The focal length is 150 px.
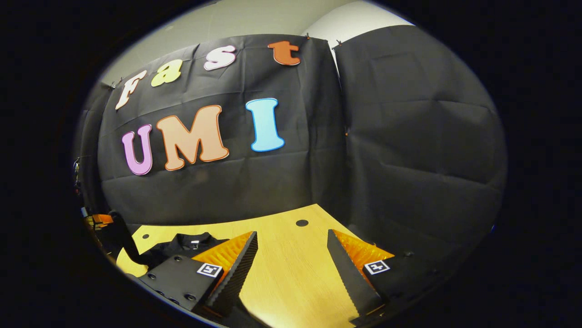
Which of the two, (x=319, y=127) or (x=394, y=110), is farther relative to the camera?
(x=319, y=127)

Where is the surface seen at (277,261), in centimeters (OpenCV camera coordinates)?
(-2.7, 27.7, 37.7)

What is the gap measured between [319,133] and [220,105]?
542 millimetres

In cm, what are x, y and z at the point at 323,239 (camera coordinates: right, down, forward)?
(13.3, 24.3, 47.8)

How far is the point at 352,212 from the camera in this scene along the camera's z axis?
37.35 inches

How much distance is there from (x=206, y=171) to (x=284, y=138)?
424mm

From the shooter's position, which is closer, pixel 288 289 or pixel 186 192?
pixel 288 289

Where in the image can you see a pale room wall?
[254,18]

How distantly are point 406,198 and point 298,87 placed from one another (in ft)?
2.830

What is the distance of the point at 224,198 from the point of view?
2.291 ft

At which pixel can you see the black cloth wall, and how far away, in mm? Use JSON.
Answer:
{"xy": [409, 150], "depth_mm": 513}

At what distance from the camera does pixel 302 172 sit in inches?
30.22

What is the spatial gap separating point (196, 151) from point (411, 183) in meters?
1.051

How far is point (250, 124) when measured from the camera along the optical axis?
0.664 m

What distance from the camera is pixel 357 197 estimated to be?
88.9cm

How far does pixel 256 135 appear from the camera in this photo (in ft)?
2.232

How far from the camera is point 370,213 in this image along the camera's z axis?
807 mm

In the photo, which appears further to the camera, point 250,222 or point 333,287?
point 250,222

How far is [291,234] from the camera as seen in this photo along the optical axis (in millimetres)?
534
